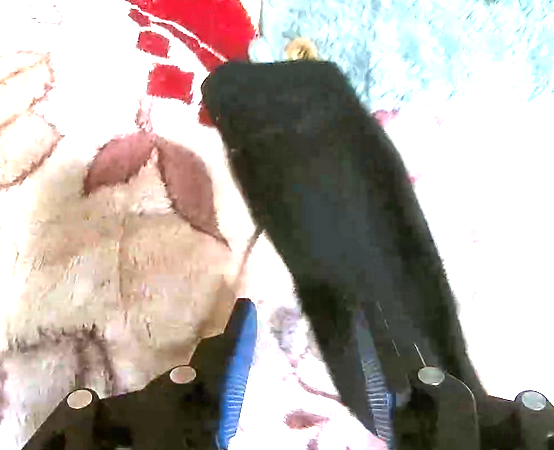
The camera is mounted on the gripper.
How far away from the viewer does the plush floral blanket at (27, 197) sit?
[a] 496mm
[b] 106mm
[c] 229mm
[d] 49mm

[b] 106mm

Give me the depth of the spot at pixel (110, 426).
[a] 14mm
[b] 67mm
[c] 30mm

[b] 67mm

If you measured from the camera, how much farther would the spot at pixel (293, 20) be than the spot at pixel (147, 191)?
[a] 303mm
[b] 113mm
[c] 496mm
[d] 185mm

[b] 113mm

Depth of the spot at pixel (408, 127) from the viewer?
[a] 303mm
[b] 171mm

[a] 303mm

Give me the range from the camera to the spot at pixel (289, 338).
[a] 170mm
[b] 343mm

[a] 170mm

